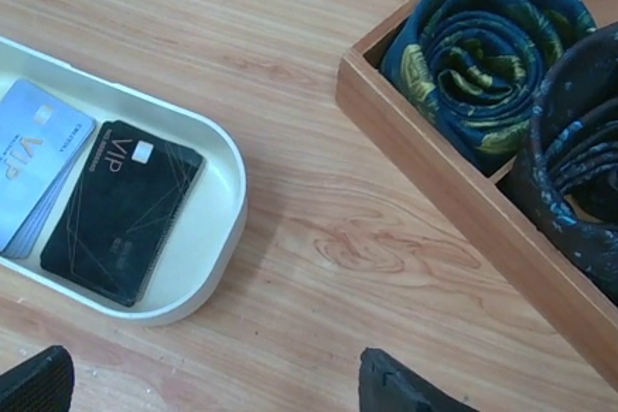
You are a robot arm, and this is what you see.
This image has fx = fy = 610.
**Question:** Starting a slow upward pan at the bottom of the picture, which would a viewer see before the other: the pale blue credit card @ (x=26, y=145) or the black card @ (x=101, y=252)?
**Answer:** the black card

**Question:** If the camera rolled a half turn around its lens axis, which side of the image would the pale blue credit card @ (x=26, y=145) be on, left or right?
**Answer:** right

**Question:** Would swinging the camera left bring the black card @ (x=101, y=252) closer to the middle of the image?
**Answer:** yes

**Question:** If a tool sits on the right side of the black card @ (x=101, y=252) in the camera's view and pushes it sideways, will the black card @ (x=101, y=252) move away from the gripper?
**Answer:** yes

